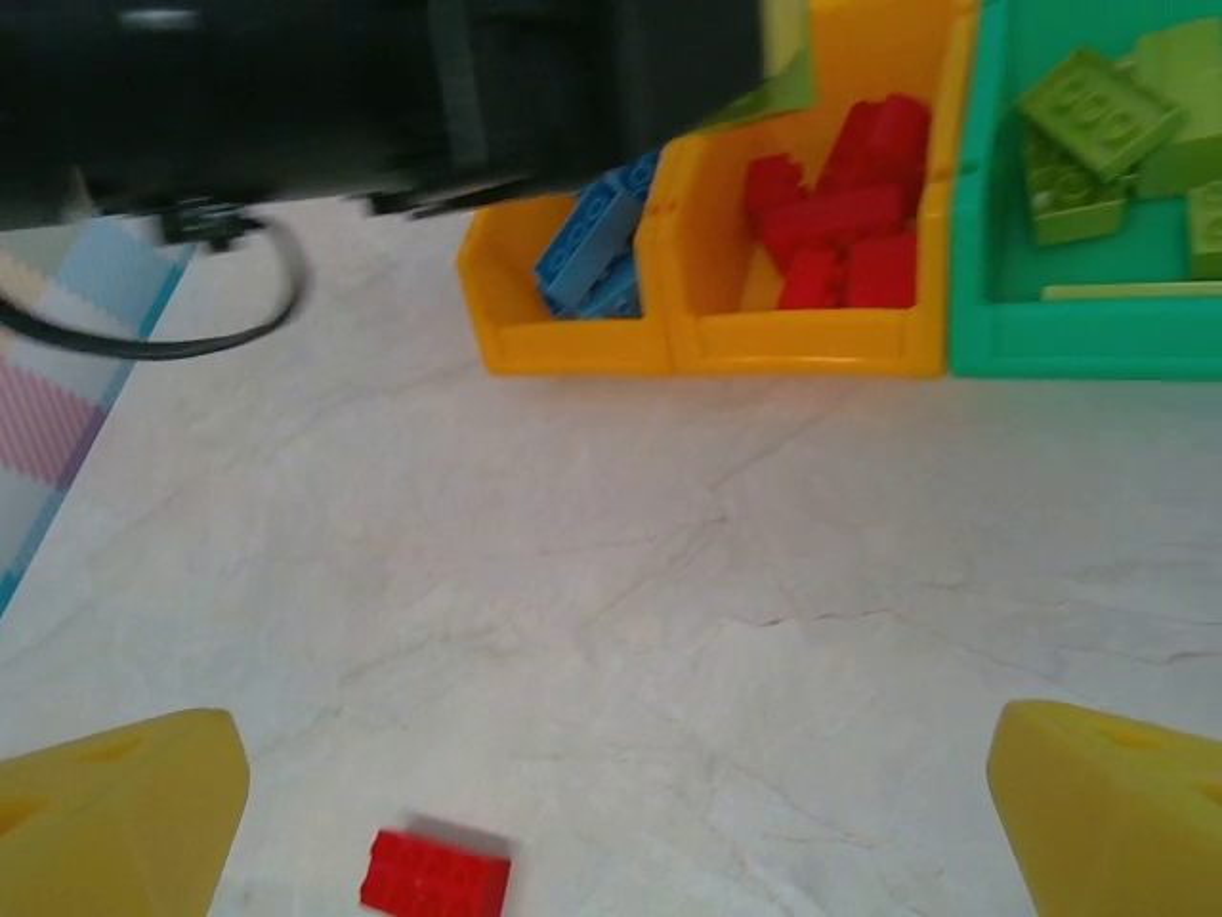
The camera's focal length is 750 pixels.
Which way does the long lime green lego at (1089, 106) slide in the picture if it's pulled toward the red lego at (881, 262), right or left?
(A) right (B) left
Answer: (B) left
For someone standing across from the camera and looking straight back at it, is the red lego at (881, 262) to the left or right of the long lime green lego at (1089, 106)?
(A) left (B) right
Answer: (B) right
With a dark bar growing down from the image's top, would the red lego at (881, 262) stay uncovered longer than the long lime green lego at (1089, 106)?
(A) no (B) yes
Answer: (B) yes
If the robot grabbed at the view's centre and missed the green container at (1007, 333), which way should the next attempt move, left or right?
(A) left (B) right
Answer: (B) right
